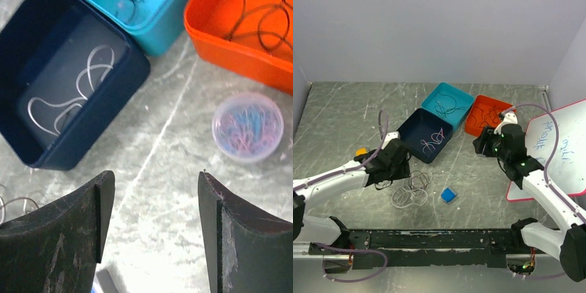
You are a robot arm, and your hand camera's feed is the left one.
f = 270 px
does the gripper's pointing line pass within 4.9 cm of the navy box @ (98, 115)
Answer:
nope
tcp to the orange box @ (280, 73) along the approach axis, how far
Report lengths in centimeters.
Answer:
The orange box @ (280, 73): 11.9 cm.
How far must the arm move sideways so the gripper is aligned with the orange box @ (280, 73)? Report lengths in centimeters.
Answer:
Approximately 10.7 cm right.
In the approach direction, what's the distance between the fingertips and the navy box @ (98, 115)? Report lengths in centimeters.
Answer:
About 14.0 cm along the axis.
